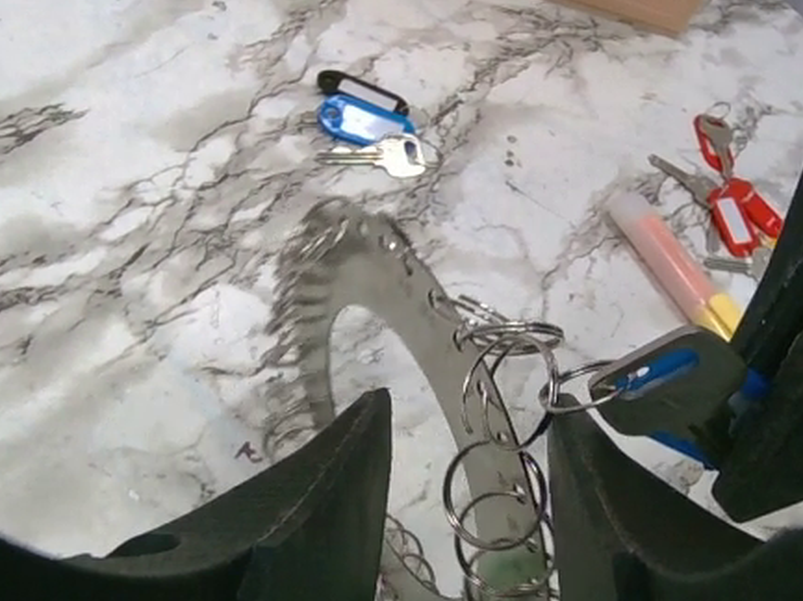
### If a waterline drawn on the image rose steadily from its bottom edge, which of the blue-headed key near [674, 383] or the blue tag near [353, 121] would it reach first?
the blue-headed key

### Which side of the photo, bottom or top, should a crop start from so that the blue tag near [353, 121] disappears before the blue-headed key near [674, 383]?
top

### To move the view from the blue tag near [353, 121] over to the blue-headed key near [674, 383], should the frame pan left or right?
right

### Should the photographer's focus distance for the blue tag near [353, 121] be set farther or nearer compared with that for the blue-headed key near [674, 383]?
farther

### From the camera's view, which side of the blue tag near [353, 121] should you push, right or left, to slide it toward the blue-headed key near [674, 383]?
left

